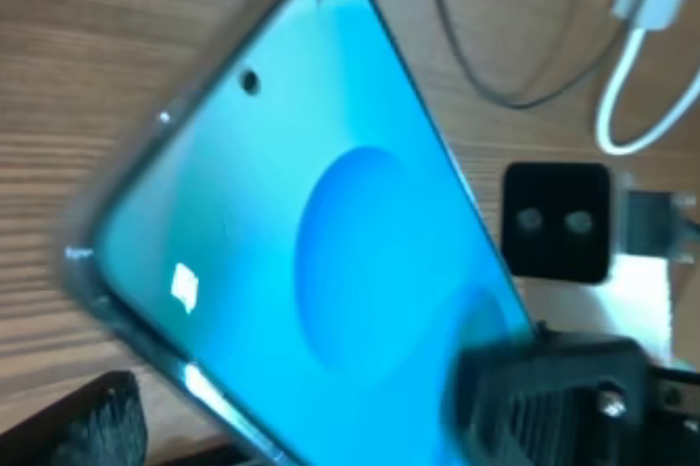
Q: Relative to where the hand is now, is the phone left or right? Use a full sentence.
A: With the gripper as reference, the phone sits to the left.
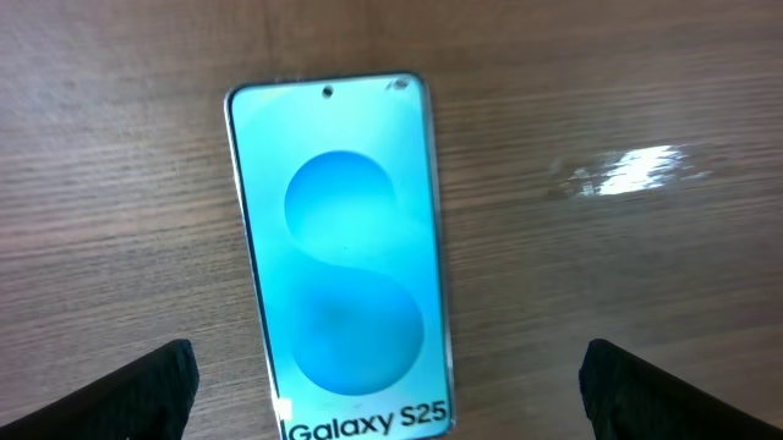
Q: Relative to where the hand is now, is the phone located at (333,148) left or right? Use a full sentence.
A: With the gripper as reference, the phone sits to the left.
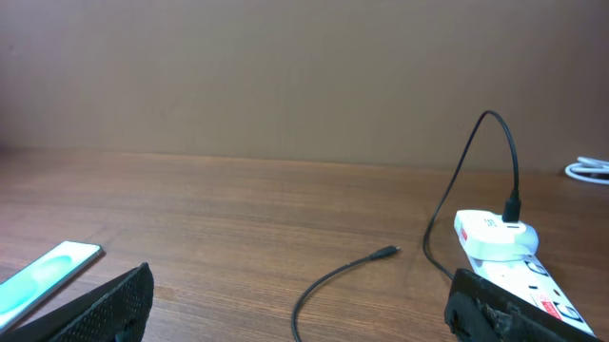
Q: Relative to where the hand is now, is the white plug left or right? Use a full sentence.
A: With the gripper as reference, the white plug sits to the right.
